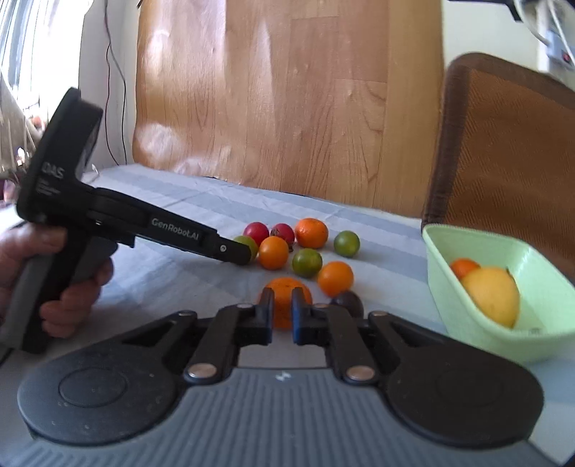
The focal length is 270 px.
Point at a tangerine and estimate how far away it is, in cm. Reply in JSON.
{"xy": [312, 234], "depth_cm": 29.3}
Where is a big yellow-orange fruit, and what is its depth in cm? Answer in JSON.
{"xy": [492, 287], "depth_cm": 14.4}
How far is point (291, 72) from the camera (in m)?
0.426
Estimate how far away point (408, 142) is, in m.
0.379
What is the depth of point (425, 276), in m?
0.260
